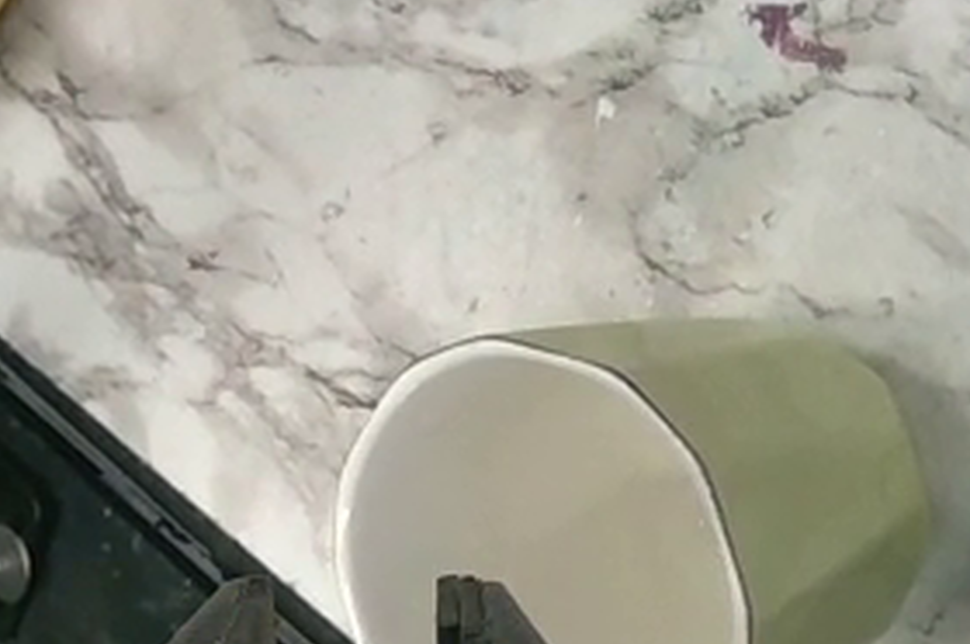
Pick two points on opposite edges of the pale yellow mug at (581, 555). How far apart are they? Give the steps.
Physical size ≈ 11.6 cm
Edge pixels: (344, 593), (922, 501)
Size in pixels = √((922 − 344)² + (593 − 501)²) = 585 px
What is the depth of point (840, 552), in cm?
23.0
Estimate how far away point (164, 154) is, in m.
0.440
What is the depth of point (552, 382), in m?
0.239
